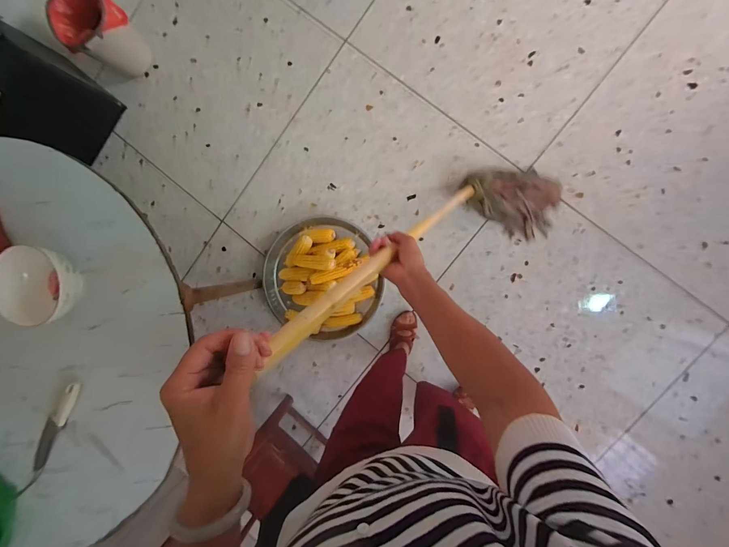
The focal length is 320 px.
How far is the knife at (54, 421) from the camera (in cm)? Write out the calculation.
Edge pixels: (79, 382), (32, 471)
True size parallel to the image plane ≈ 25.8 cm
Size in pixels = √((79 - 32)² + (471 - 382)²) = 101 px
Depth = focal length · true size / size in pixels = 320 · 25.8 / 101 = 81.7 cm
